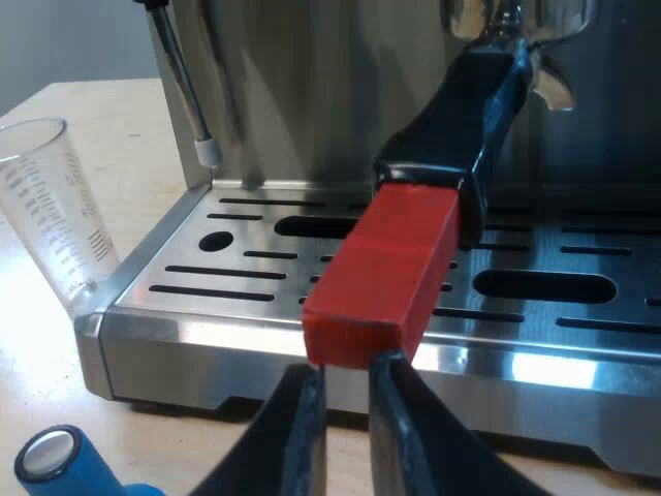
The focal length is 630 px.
- depth reading for the steam wand seen at 187,94 (inches): 13
- camera depth of the espresso machine seen at 310,83 (inches): 13
- estimated depth of the handle seen at 464,114 (inches): 7
- the point at 265,21 z distance from camera (inches): 13
- camera depth of the blue tamper seen at 62,459 (inches): 9
- farther-by the slotted drip tray seen at 208,275 vs the point at 631,456 (inches): 3
- the slotted drip tray seen at 208,275 distance from the handle seen at 464,114 (inches): 7
